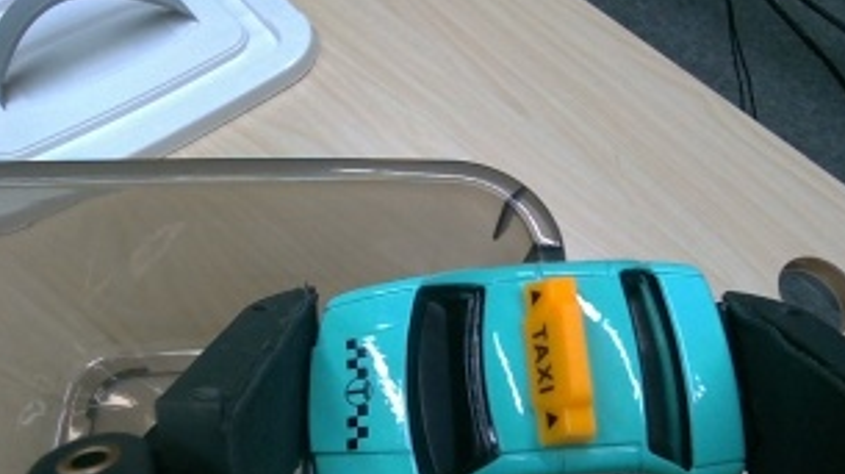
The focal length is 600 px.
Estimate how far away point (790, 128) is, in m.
1.265
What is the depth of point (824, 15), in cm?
143.4
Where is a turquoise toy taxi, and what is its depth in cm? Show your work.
Pixel: (527, 378)
Endpoints: (309, 405), (735, 381)
Size in the image = sqrt((735 - 309)^2 + (405 - 381)^2) = 427 px
Real size: about 5.5 cm
Depth = focal length * real size / size in the image = 600 * 5.5 / 427 = 7.7 cm
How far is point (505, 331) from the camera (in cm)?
7.3
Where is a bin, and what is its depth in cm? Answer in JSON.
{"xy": [156, 253], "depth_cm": 23.7}
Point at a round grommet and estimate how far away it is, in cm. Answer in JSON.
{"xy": [818, 289], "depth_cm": 36.0}
